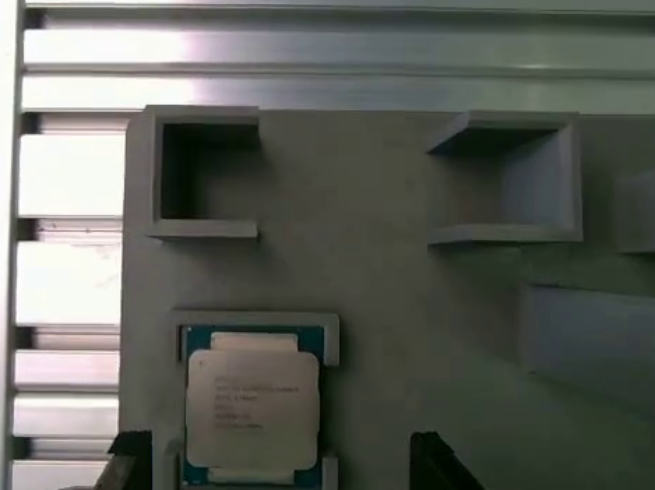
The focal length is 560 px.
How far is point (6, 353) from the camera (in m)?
0.203
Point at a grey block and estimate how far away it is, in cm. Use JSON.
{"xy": [626, 348], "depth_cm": 14.4}
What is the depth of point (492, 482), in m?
0.193
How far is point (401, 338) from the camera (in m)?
0.196
